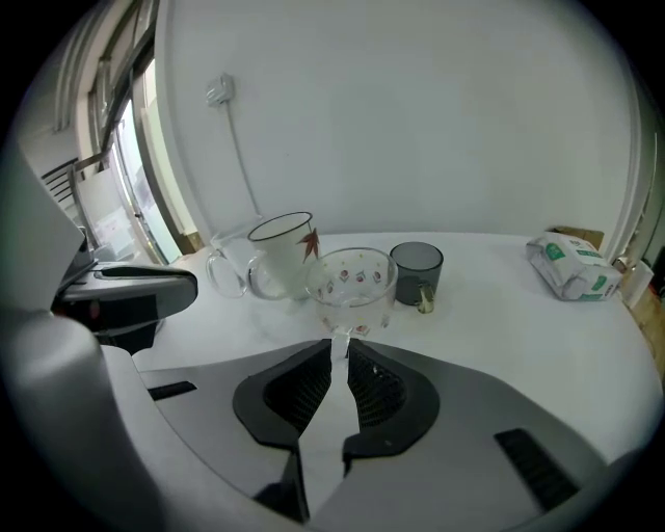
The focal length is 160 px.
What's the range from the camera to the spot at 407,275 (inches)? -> 5.6
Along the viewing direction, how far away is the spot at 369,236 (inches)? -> 11.9
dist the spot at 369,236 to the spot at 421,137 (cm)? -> 27.9
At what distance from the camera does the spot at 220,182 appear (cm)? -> 44.0
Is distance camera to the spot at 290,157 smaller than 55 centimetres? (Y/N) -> Y
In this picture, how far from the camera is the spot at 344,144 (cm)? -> 33.2
